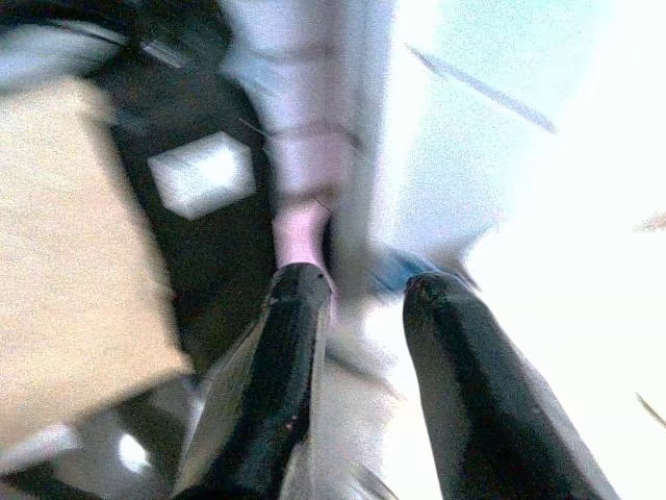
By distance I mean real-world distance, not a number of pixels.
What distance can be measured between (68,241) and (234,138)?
0.131 meters

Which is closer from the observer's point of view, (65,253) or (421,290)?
(421,290)

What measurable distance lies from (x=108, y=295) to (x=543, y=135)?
31.1cm

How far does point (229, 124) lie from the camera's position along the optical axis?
298mm

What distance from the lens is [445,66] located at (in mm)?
252

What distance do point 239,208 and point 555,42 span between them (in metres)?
0.242

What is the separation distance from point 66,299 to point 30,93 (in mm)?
145

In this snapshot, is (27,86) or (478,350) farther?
(27,86)

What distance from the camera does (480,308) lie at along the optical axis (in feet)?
0.249

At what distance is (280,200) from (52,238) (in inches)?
6.71

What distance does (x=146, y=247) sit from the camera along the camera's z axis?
0.311m

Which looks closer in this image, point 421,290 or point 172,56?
point 421,290

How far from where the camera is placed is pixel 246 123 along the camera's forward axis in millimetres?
307

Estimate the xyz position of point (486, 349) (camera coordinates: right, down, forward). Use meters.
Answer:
(0.024, 0.016, 0.065)

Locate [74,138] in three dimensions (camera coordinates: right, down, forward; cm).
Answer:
(-15.0, -6.3, 24.4)

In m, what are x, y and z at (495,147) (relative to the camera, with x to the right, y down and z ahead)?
(0.096, -0.058, 0.245)

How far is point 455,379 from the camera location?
65 millimetres

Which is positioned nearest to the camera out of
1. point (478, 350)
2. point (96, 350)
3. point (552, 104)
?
point (478, 350)

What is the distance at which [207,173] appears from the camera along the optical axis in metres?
0.307

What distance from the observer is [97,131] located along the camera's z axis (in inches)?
9.81

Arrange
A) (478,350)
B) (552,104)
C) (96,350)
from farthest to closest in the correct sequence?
(96,350), (552,104), (478,350)

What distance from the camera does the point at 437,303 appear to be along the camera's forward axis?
7.9 cm

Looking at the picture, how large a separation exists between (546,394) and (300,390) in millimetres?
36
